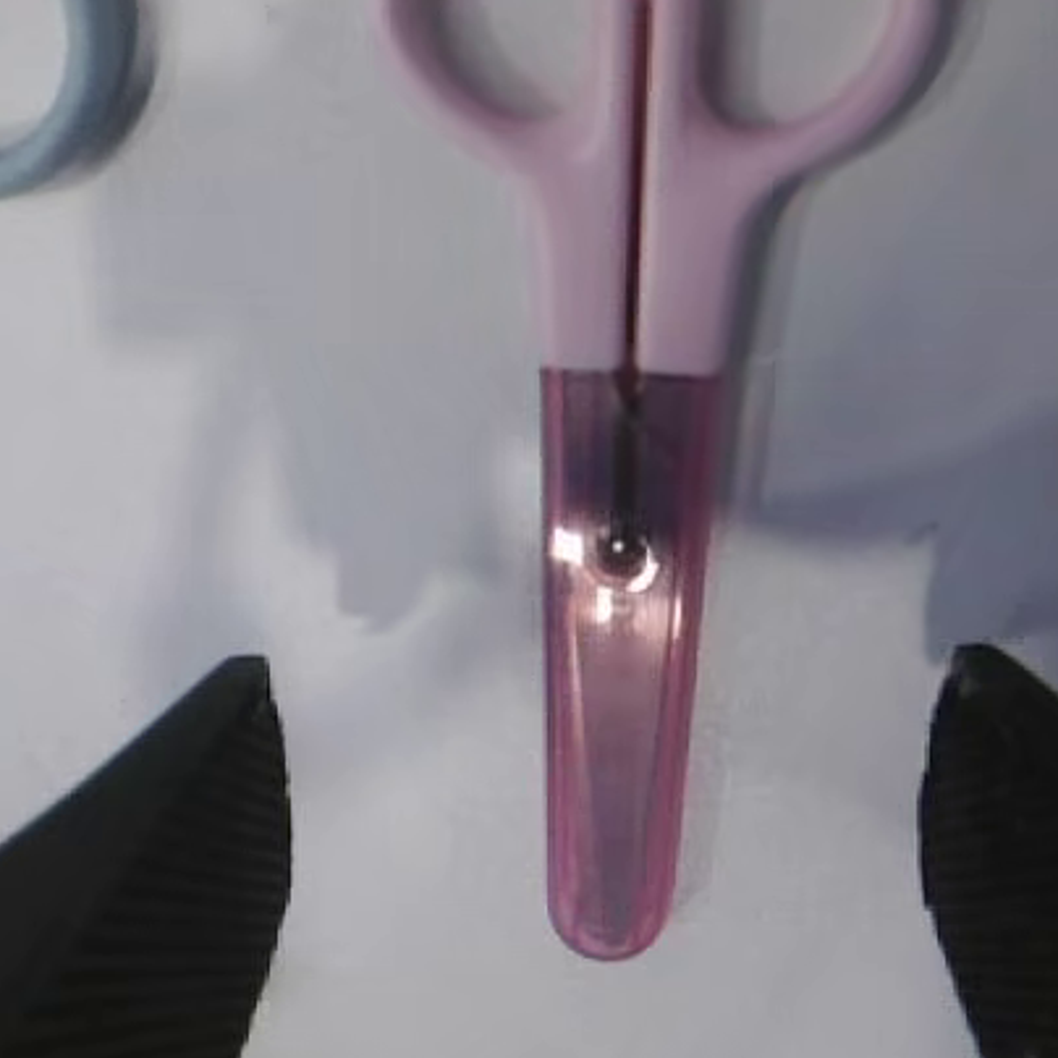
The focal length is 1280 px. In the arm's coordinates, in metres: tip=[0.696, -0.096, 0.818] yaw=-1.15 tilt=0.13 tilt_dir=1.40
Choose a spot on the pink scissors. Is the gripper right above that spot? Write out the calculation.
Pink scissors: at (632, 404)
Where the gripper would land: (610, 603)
Error right in the picture ~ 0.003 m
Error up in the picture ~ 0.023 m
Picture right, in the arm's axes = (cos(yaw), sin(yaw)) = (cos(-1.15), sin(-1.15)) = (0.408, -0.913)
Picture up, in the arm's axes = (-sin(yaw), cos(yaw)) = (0.913, 0.408)
Move = error right * picture right + error up * picture up = 0.003 * (0.408, -0.913) + 0.023 * (0.913, 0.408) = (0.022, 0.007) m
New position = tip + move = (0.696, -0.096) + (0.022, 0.007) = (0.718, -0.089) m
Length of the move = sqrt(0.022**2 + 0.007**2) = 0.023 m
Lined up (within 0.02 m)? 0.023 >= 0.02, so no
